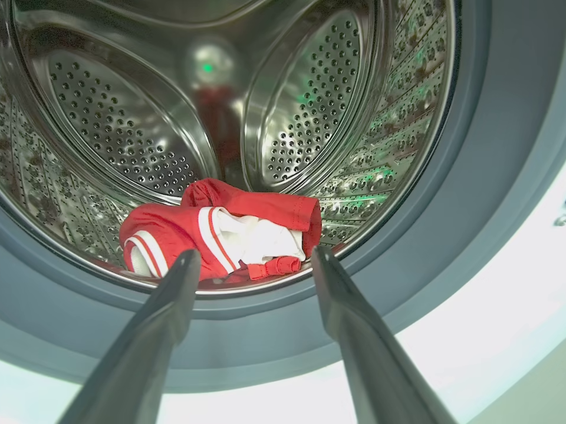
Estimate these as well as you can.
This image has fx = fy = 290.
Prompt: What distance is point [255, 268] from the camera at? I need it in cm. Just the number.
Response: 26.9

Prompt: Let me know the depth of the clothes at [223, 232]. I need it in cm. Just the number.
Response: 26.0

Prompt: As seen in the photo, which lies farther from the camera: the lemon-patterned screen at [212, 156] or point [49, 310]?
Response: lemon-patterned screen not found

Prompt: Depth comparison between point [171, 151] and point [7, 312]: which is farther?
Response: point [171, 151]

